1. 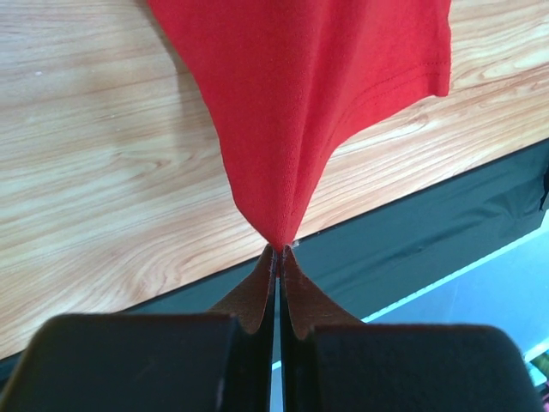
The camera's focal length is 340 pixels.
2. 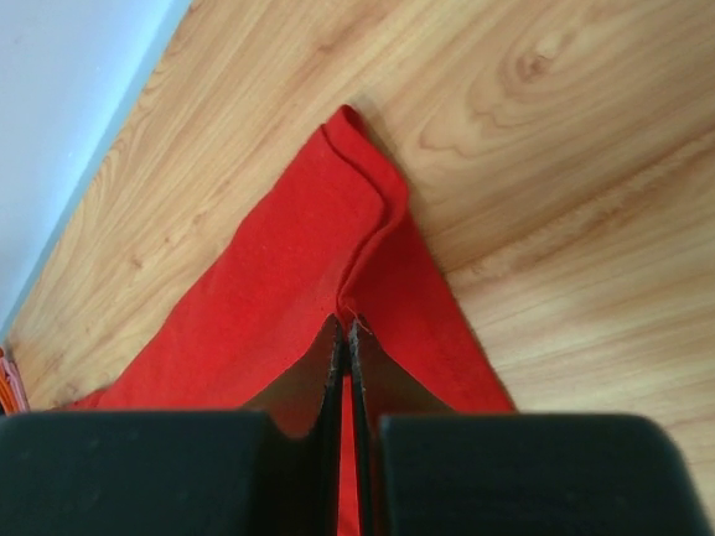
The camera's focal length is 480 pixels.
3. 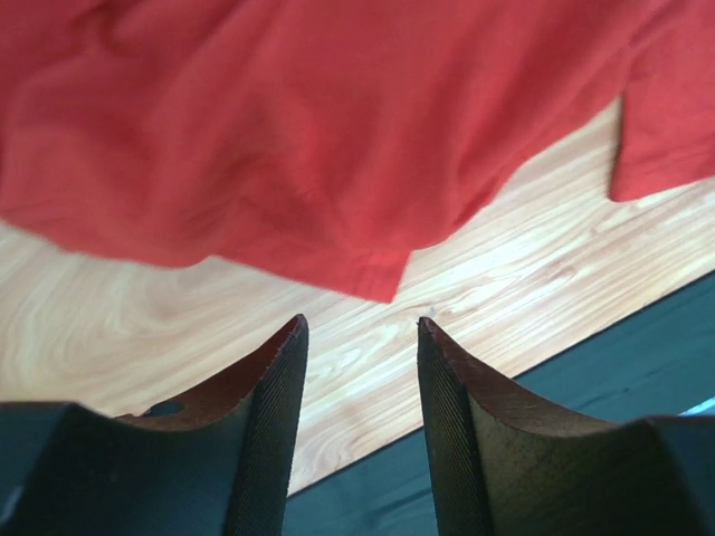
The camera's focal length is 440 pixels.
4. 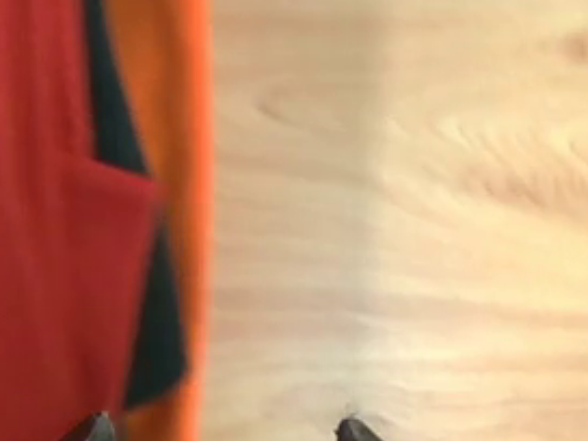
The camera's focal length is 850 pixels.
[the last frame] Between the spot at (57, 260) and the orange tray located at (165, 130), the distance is 0.053 m.
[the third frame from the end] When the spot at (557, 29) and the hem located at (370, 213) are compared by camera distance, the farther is the hem located at (370, 213).
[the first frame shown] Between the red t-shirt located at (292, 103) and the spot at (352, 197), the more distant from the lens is the spot at (352, 197).
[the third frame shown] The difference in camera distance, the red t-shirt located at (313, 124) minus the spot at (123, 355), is -0.039 m.
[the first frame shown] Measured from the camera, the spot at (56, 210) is 0.148 m away.
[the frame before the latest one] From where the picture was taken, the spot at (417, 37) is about 0.175 m away.
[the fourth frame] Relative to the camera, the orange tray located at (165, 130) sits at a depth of 0.206 m.
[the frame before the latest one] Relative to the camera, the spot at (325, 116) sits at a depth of 0.182 m.
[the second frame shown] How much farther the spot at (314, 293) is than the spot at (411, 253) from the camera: 0.043 m.
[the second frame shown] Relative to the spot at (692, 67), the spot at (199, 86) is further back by 0.148 m.
